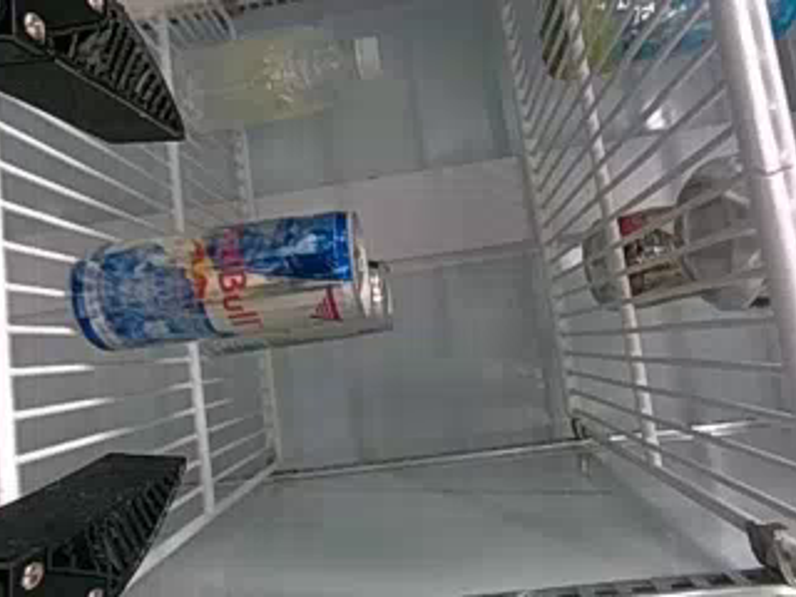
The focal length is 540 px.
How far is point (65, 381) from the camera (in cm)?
54.6
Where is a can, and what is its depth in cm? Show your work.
Pixel: (232, 282)
Edge pixels: (212, 230), (227, 336)
Size in pixels = sqrt((227 - 212)^2 + (336 - 230)^2) = 107 px
Actual size: about 4.9 cm
Distance = focal length * actual size / size in pixels = 540 * 4.9 / 107 = 24.7 cm
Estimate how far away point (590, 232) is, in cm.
35.8
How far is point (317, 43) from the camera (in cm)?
39.7
